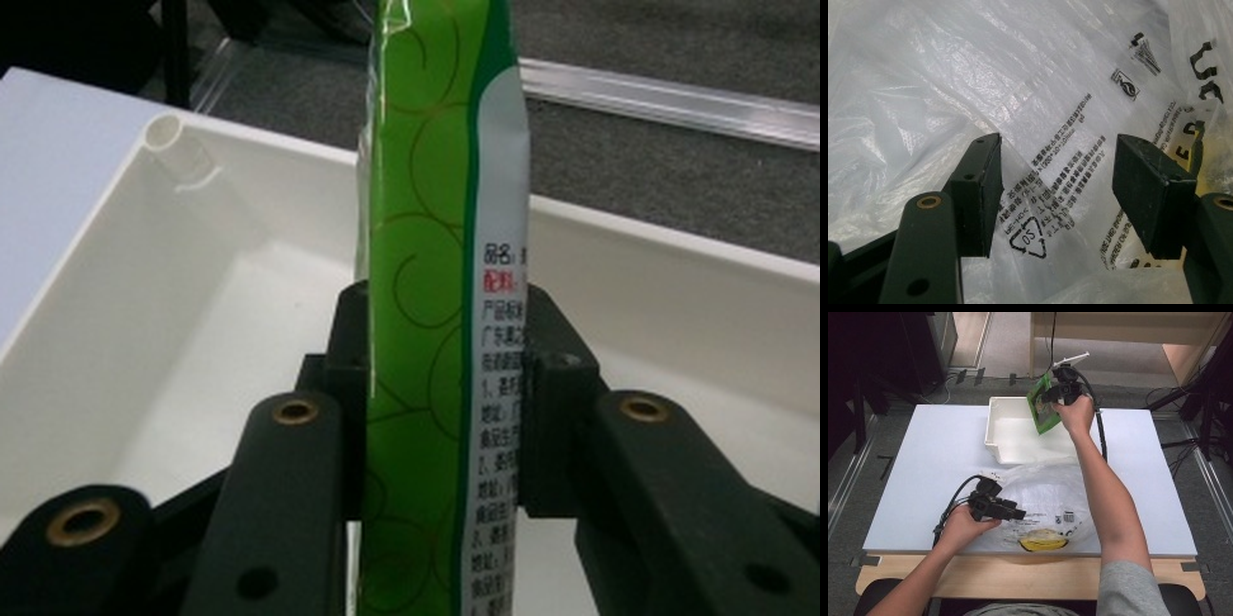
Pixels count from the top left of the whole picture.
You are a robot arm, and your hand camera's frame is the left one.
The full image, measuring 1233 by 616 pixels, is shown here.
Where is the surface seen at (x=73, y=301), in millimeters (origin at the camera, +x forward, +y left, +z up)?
(212, 129, 2)

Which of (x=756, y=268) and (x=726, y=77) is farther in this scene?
(x=726, y=77)

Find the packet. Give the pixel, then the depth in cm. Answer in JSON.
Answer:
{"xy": [439, 231], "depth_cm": 7.6}

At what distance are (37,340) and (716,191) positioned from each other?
1.065 metres

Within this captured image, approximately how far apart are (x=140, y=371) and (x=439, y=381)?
21.4 cm

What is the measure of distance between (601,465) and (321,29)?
147.1 cm

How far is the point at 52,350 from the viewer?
0.689 feet

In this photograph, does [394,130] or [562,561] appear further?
[562,561]

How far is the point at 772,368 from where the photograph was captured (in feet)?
0.598

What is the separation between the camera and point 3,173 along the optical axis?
0.366 m

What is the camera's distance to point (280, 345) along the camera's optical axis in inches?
10.29

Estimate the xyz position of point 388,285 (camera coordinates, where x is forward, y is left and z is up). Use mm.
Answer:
(77, 3, 3)

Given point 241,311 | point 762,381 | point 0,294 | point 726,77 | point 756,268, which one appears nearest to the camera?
point 756,268

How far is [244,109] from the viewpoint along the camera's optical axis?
1323 millimetres

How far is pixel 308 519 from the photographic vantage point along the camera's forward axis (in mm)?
55

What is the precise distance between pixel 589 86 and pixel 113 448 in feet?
3.721

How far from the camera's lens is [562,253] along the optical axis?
17.9cm

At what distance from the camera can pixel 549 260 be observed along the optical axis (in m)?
0.187
